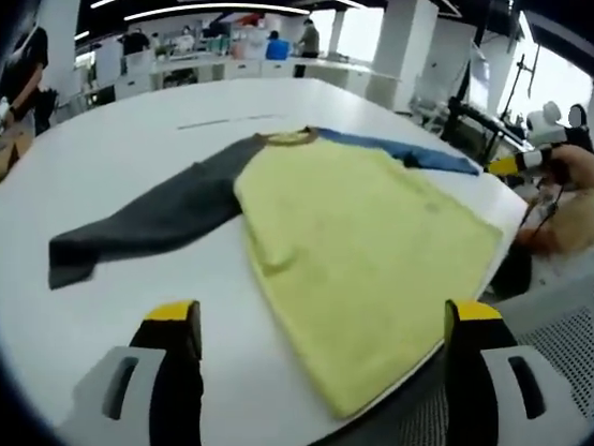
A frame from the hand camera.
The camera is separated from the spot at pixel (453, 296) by 196 mm.
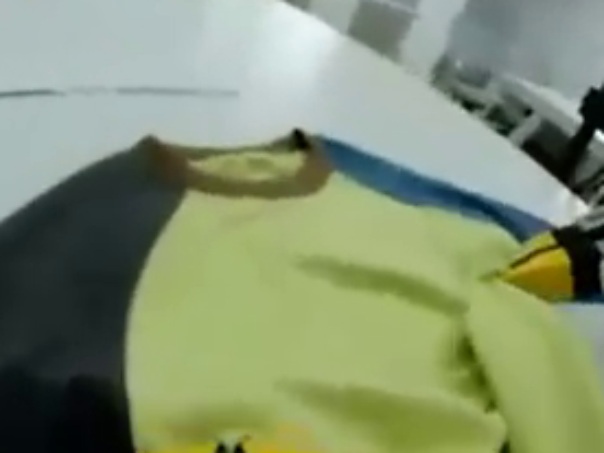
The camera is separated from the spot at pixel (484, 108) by 2552 mm.
